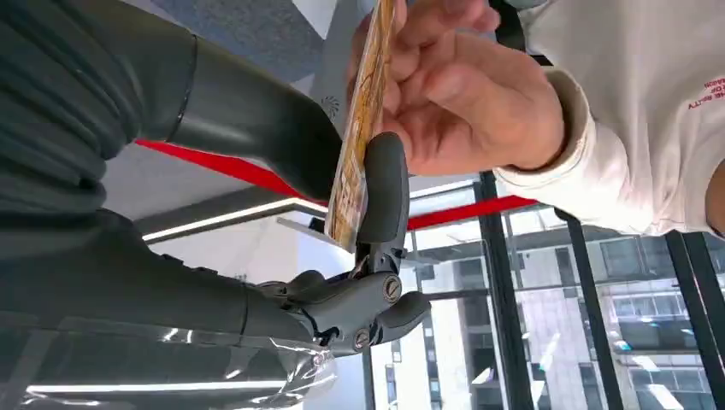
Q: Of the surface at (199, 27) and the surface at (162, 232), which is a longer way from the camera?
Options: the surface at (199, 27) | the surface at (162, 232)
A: the surface at (162, 232)
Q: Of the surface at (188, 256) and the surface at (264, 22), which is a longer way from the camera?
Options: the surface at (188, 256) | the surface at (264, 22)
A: the surface at (188, 256)
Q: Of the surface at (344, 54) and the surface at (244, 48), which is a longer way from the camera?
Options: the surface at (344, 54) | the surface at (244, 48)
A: the surface at (244, 48)
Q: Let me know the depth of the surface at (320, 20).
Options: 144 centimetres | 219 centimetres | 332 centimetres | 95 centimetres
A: 144 centimetres
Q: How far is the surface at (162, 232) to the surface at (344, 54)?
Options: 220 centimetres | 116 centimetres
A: 220 centimetres
